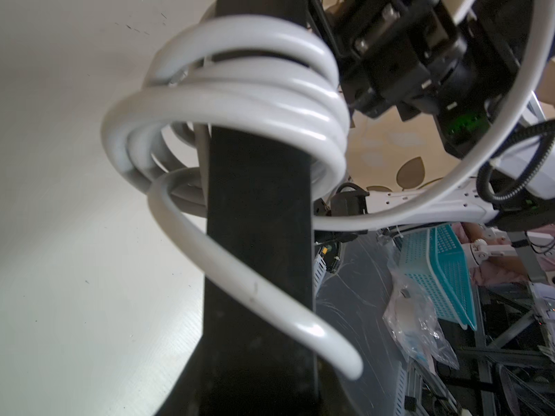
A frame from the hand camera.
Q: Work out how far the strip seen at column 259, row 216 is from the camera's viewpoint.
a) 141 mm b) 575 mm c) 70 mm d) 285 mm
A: c
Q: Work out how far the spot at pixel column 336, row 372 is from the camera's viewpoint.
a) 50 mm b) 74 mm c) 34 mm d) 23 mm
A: b
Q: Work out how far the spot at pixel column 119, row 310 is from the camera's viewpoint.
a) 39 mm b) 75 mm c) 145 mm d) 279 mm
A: d
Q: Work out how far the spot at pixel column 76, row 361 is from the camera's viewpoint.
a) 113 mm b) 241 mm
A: b
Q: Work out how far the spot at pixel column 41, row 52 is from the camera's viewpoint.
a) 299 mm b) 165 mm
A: a
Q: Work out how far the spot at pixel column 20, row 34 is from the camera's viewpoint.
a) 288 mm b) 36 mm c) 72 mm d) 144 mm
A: a
